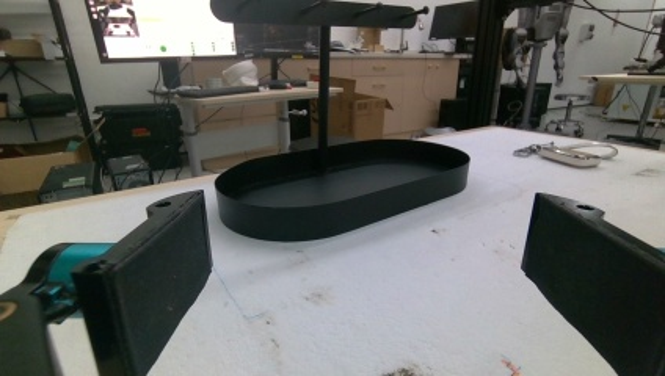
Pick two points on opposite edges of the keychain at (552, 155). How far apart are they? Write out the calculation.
Physical size ≈ 15.1 cm
Edges: (513, 155), (617, 155)
Size in the image = 617 - 513 = 104 px
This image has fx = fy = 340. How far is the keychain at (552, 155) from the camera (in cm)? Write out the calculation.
Distance from the camera = focal length * physical size / size in the image = 340 * 15.1 / 104 = 49.4 cm
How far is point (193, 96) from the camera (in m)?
1.409
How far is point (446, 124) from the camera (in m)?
3.211
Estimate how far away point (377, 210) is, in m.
0.302
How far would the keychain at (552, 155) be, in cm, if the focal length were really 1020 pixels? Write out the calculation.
Distance from the camera = focal length * physical size / size in the image = 1020 * 15.1 / 104 = 148.1 cm
